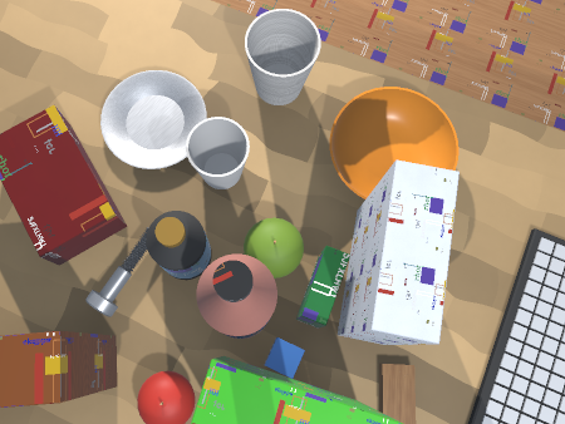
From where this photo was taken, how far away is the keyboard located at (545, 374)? 27.8 inches
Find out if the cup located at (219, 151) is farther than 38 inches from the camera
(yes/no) no
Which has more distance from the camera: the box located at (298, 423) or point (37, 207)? point (37, 207)
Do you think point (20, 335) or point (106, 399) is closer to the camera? point (20, 335)
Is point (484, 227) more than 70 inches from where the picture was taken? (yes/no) no
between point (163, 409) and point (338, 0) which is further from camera point (338, 0)
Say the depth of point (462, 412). 27.9 inches
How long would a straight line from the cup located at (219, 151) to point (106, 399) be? 13.4 inches
